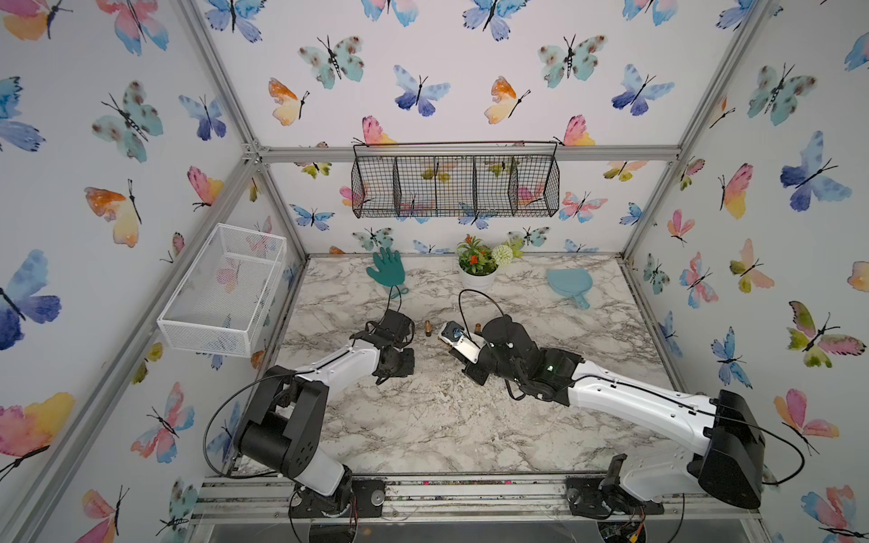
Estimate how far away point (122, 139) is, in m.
0.61
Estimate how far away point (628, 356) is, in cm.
98.3
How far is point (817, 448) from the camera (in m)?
0.62
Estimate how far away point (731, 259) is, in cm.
81.1
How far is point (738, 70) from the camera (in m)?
0.78
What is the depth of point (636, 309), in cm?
109.1
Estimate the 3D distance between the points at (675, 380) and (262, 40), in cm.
135.7
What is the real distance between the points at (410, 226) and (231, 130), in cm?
55.4
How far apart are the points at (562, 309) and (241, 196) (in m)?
0.96
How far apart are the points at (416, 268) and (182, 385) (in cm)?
71.1
